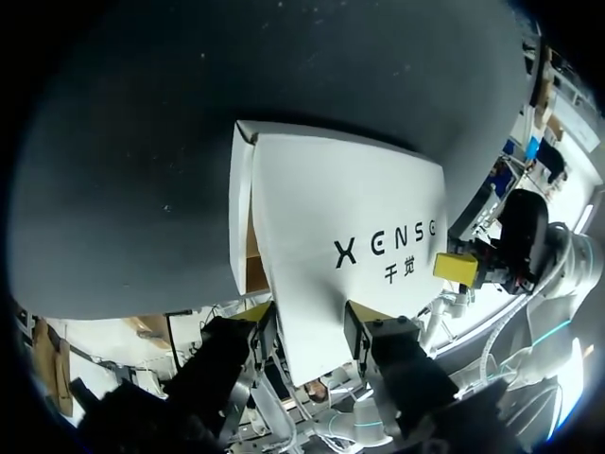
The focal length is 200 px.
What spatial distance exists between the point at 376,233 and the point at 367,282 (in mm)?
34

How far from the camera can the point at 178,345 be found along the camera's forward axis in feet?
6.38

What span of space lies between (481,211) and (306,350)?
1.17 m

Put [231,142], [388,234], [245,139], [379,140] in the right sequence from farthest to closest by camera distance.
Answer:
[379,140], [388,234], [231,142], [245,139]

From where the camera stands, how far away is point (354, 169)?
113mm

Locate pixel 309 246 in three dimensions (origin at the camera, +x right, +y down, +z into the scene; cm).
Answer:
(-0.1, 0.6, 10.3)

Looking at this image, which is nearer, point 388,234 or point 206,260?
point 388,234

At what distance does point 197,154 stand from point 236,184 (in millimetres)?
35

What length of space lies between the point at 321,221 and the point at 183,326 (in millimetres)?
2191

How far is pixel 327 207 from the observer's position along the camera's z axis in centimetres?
10.6

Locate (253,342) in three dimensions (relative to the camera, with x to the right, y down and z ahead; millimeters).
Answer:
(-25, 48, 76)

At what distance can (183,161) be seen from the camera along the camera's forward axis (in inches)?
3.96

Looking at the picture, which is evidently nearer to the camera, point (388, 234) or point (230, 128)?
point (230, 128)

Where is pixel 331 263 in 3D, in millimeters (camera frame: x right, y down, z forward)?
(11, 16, 111)

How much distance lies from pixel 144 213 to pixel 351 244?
0.15 metres

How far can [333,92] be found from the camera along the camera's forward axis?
0.11 meters

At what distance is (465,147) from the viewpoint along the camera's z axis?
241 mm

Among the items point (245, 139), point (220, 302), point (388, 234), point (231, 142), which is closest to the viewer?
point (245, 139)

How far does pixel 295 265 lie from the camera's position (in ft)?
0.33

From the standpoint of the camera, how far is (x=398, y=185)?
0.14 metres

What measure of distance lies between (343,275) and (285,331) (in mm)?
48

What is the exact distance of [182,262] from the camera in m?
0.16
